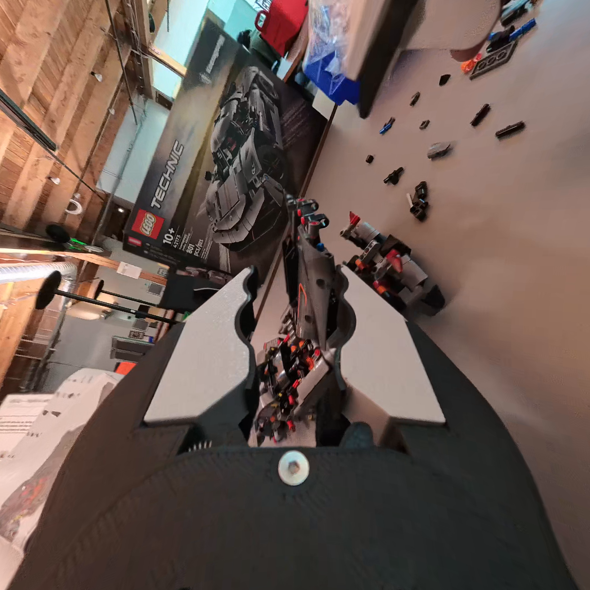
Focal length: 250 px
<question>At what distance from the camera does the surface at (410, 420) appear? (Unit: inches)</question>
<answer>Around 2.4 inches</answer>
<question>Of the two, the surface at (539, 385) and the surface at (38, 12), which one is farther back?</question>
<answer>The surface at (38, 12)</answer>
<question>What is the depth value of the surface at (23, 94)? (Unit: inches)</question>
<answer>Around 123.9 inches</answer>
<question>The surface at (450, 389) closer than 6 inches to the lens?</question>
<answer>Yes</answer>
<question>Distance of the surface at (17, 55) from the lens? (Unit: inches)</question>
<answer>Around 120.3 inches</answer>
